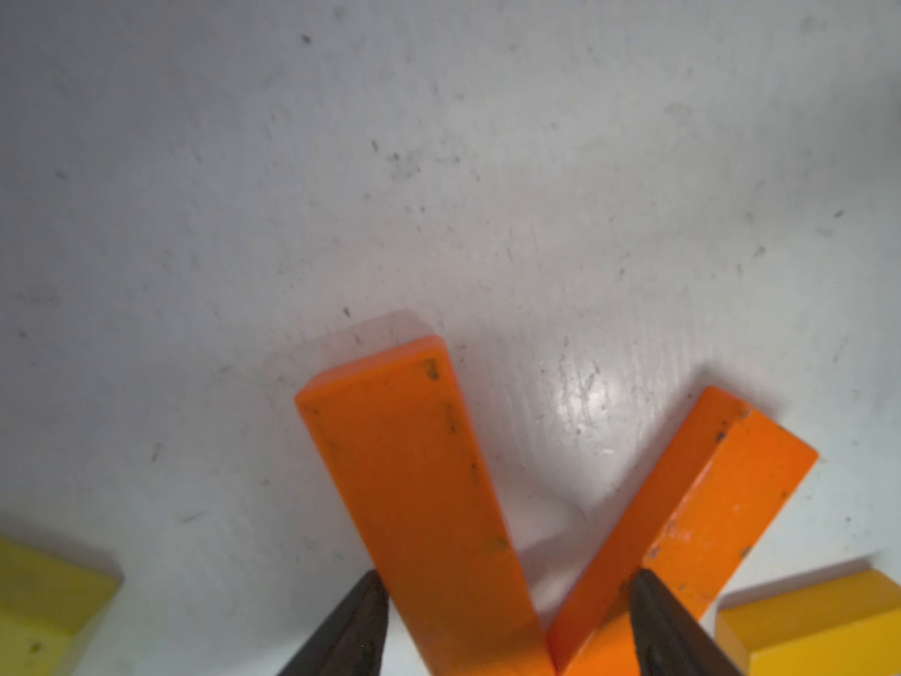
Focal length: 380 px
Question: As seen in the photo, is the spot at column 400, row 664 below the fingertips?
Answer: Yes.

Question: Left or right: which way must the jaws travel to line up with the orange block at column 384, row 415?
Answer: Left.

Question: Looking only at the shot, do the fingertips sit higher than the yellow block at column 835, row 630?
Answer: Yes.

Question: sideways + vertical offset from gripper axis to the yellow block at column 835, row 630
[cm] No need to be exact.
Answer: Shift 10 cm to the right and 3 cm down.

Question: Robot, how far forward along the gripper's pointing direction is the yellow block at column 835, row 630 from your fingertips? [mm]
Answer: Around 5 mm to go.

